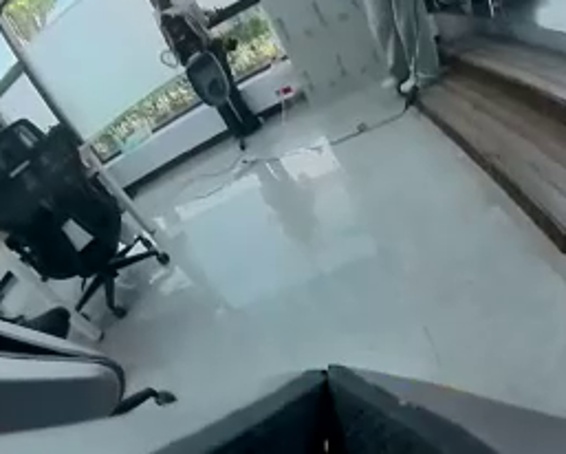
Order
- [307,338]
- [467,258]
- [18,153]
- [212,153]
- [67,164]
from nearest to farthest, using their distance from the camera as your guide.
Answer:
[467,258]
[307,338]
[18,153]
[67,164]
[212,153]

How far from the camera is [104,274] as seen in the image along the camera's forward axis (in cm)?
184.3

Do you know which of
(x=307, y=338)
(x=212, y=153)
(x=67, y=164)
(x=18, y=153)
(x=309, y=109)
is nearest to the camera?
(x=307, y=338)

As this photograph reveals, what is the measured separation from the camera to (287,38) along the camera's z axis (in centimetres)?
241.2

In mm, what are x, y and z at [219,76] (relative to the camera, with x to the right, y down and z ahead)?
(-559, -1261, 2642)

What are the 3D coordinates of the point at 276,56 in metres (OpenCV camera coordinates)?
(-0.096, -1.719, 3.119)

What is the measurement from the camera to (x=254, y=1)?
2.826 m

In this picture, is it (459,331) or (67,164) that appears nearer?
(459,331)

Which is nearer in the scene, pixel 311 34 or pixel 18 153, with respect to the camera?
pixel 18 153

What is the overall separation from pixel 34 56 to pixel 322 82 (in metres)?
3.302

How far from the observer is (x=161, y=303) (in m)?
1.617

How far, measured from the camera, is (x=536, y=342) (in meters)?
0.643

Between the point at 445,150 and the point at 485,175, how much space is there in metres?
0.289

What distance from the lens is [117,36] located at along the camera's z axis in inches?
119.58

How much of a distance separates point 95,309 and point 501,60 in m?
2.705

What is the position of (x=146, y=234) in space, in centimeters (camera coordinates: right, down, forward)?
(-98.4, 6.0, 234.5)

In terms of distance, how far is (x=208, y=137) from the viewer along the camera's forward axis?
343.0 centimetres

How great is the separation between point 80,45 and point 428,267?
3.969m

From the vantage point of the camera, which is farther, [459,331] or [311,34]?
[311,34]

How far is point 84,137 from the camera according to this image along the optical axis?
12.141 feet

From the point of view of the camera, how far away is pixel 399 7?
1523 mm

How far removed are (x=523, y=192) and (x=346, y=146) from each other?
3.812 feet

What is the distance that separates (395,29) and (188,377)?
7.093 ft
